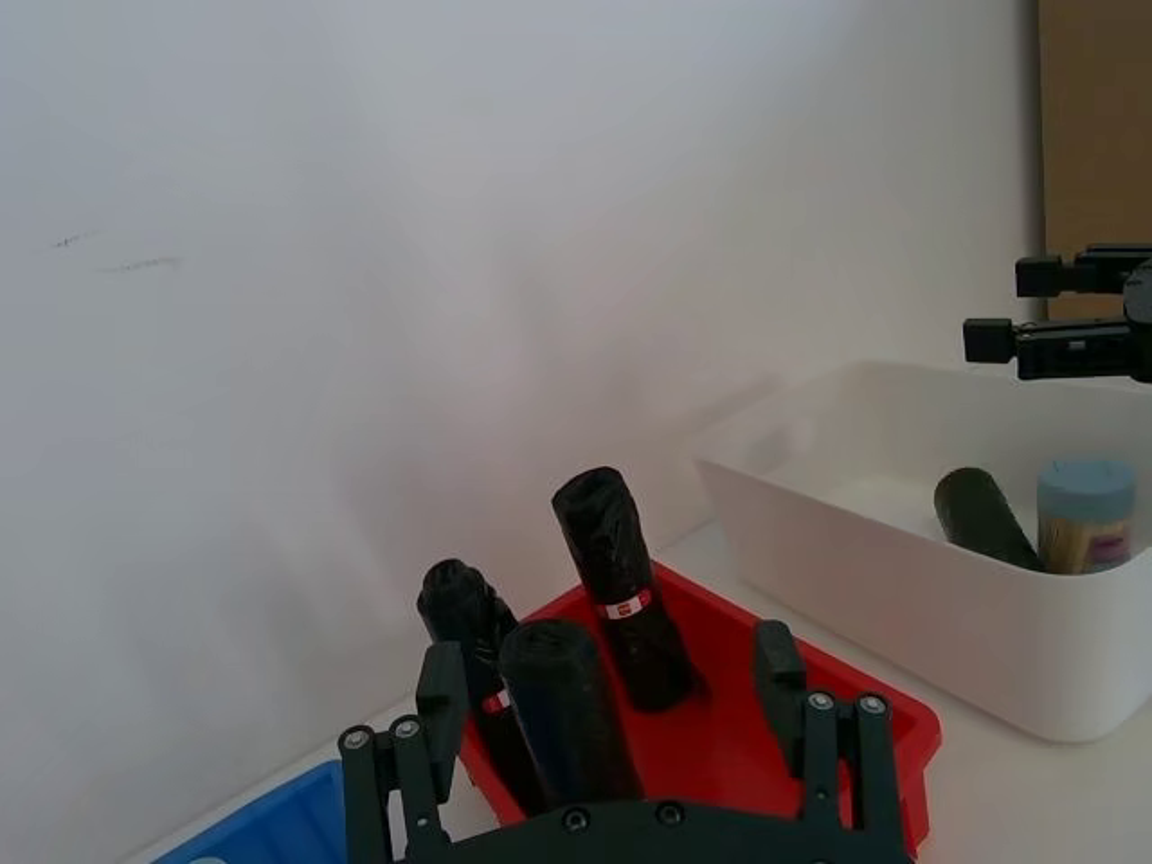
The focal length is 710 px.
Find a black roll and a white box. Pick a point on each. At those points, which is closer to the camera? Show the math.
Black roll: at (594, 504), depth: about 39.3 cm
White box: at (821, 476), depth: about 60.6 cm
Depths: 39.3 < 60.6
Closer: black roll
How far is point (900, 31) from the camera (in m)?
0.67
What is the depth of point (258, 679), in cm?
48.0
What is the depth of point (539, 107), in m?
0.51
